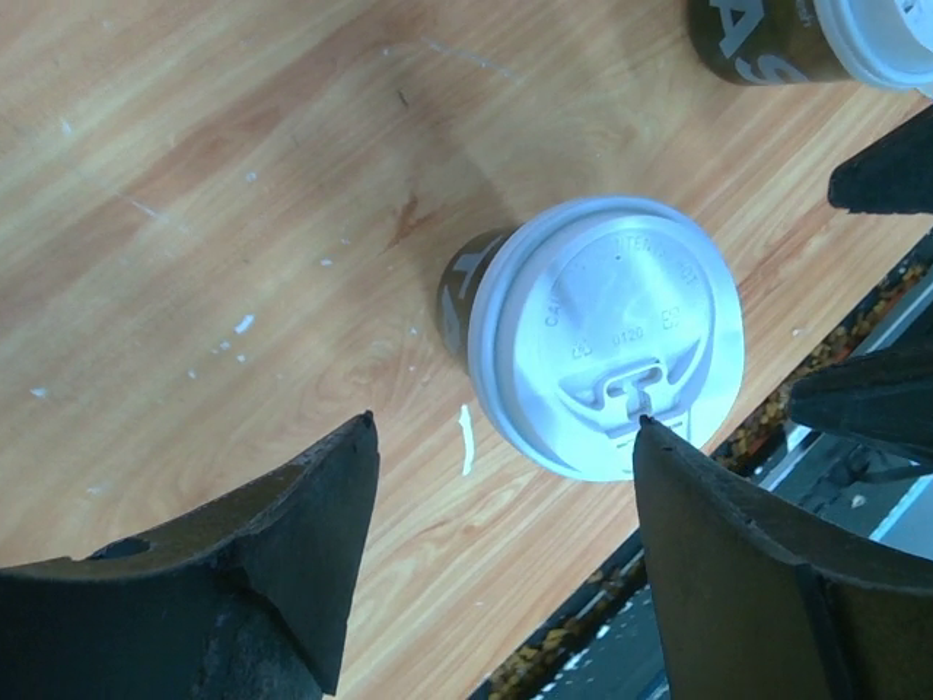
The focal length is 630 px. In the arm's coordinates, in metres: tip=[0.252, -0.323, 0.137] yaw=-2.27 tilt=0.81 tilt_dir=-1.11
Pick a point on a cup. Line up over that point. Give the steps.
Cup: at (892, 44)
Spot straight below the gripper: (389, 349)
Offset right in the picture ≈ 0.146 m
Offset up in the picture ≈ 0.110 m
Picture right, in the arm's axes = (cos(yaw), sin(yaw)) = (cos(-2.27), sin(-2.27)) = (-0.644, -0.765)
Picture up, in the arm's axes = (-sin(yaw), cos(yaw)) = (0.765, -0.644)
Move = offset right * picture right + offset up * picture up = 0.146 * (-0.644, -0.765) + 0.110 * (0.765, -0.644) = (-0.010, -0.183) m
Target = tip + move = (0.252, -0.323) + (-0.010, -0.183) = (0.242, -0.506) m
Length of the move = sqrt((-0.010)^2 + (-0.183)^2) = 0.183 m
Already lined up (within 0.02 m)? 0.183 >= 0.02, so no
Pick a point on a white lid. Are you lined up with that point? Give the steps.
White lid: at (605, 314)
Spot straight below the gripper: (389, 349)
Offset right in the picture ≈ 0.039 m
Offset up in the picture ≈ 0.024 m
Picture right, in the arm's axes = (cos(yaw), sin(yaw)) = (cos(-2.27), sin(-2.27)) = (-0.644, -0.765)
Picture up, in the arm's axes = (-sin(yaw), cos(yaw)) = (0.765, -0.644)
Move = offset right * picture right + offset up * picture up = 0.039 * (-0.644, -0.765) + 0.024 * (0.765, -0.644) = (-0.007, -0.045) m
Target = tip + move = (0.252, -0.323) + (-0.007, -0.045) = (0.245, -0.368) m
Length of the move = sqrt((-0.007)^2 + (-0.045)^2) = 0.046 m
Lined up (within 0.02 m)? 0.046 >= 0.02, so no
